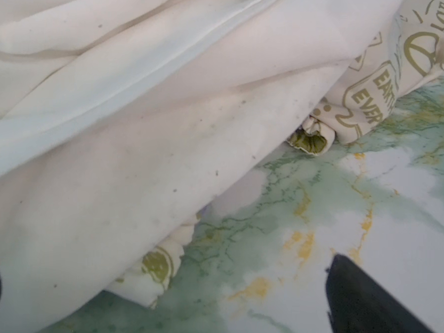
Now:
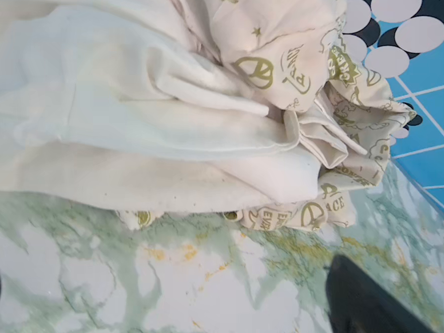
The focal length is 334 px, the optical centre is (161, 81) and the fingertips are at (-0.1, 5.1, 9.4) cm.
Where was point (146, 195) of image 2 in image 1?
[126, 226]
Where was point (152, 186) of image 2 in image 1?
[129, 203]
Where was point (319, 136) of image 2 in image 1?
out of view
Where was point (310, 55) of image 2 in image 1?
out of view
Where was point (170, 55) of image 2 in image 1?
out of view
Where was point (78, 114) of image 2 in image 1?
out of view
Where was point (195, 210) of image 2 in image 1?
[227, 179]
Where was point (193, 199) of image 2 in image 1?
[208, 167]
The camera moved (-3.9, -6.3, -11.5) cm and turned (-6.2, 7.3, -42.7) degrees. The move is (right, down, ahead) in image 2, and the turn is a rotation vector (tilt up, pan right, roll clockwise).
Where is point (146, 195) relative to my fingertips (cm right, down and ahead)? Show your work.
Match in image 1: (126, 226)
Lens distortion: small
With the camera's turn undone = (126, 226) rotated by (6.2, -7.3, 42.7) degrees = (10, 116)
Shift in x = 10 - 146 = -136 px
Pixels from centre = 10 - 161 = -151 px
Depth = (focal length × move right - pixels from centre × move ahead) / shift = (334 × (-3.9) - (-151) × (-11.5)) / (-136) = (-1302.6 - 1736.5) / (-136) = -3039.1 / (-136) = 22.3 cm
Right of the camera ≈ -1.0 cm
Down from the camera ≈ 7.2 cm
Offset = (right, down, depth) - fingertips = (-1.0, 7.2, 22.3) - (-0.1, 5.1, 9.4) = (-0.9, 2.1, 12.9) cm
Between the fingers? no
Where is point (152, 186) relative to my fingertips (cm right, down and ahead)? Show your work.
Match in image 1: (129, 203)
Lens distortion: small
With the camera's turn undone = (129, 203) rotated by (6.2, -7.3, 42.7) degrees = (28, 101)
Shift in x = 28 - 152 = -124 px
Pixels from centre = 28 - 161 = -133 px
Depth = (focal length × move right - pixels from centre × move ahead) / shift = (334 × (-3.9) - (-133) × (-11.5)) / (-124) = (-1302.6 - 1529.5) / (-124) = -2832.1 / (-124) = 22.8 cm
Right of the camera ≈ -0.6 cm
Down from the camera ≈ 6.7 cm
Offset = (right, down, depth) - fingertips = (-0.6, 6.7, 22.8) - (-0.1, 5.1, 9.4) = (-0.5, 1.6, 13.4) cm
Between the fingers? no
